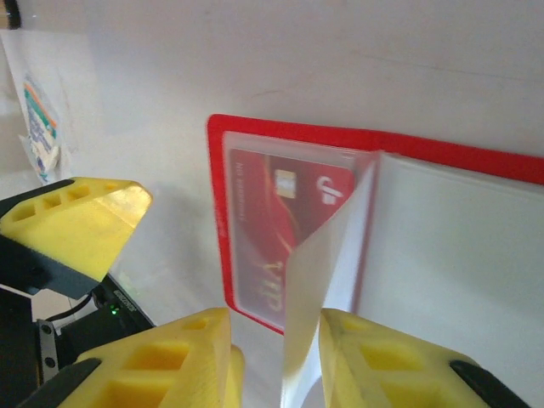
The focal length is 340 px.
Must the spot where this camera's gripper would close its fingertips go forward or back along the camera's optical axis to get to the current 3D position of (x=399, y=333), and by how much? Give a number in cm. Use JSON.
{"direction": "back", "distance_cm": 1.9}

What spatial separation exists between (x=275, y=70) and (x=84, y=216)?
11.3 cm

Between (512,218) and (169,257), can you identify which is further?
(169,257)

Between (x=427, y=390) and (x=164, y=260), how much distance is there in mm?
242

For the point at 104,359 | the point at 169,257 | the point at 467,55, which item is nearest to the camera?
the point at 104,359

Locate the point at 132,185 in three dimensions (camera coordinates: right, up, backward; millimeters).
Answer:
(-69, 9, -165)

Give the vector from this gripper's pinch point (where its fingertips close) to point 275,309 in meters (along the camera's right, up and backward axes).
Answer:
(0.001, -0.018, -0.069)

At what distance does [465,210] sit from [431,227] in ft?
0.04

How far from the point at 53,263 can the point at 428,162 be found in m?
0.17

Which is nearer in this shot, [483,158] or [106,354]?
[106,354]

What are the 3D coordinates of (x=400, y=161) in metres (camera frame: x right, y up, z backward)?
(0.042, 0.014, -0.108)

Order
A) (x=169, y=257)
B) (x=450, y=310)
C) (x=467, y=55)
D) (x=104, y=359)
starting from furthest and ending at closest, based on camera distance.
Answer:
(x=169, y=257) → (x=450, y=310) → (x=467, y=55) → (x=104, y=359)

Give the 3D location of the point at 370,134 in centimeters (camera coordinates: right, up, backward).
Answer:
(3.4, 2.3, -11.2)

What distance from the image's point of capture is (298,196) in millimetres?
130

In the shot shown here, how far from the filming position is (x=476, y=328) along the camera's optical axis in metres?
0.11

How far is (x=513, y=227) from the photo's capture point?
0.09m

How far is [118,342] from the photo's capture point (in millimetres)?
71

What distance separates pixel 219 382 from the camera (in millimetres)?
81

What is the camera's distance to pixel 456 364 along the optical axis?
2.48 inches

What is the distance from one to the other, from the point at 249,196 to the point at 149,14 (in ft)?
0.40

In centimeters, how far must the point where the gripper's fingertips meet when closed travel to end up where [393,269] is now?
5.2

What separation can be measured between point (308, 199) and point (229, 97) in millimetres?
66

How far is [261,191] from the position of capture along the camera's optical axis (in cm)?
14.2

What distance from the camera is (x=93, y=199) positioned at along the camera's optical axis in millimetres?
158

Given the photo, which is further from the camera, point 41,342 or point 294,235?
point 41,342

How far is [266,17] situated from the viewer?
5.04 inches

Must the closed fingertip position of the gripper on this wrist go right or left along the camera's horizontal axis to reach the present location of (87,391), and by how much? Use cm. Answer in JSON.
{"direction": "left", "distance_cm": 3.2}
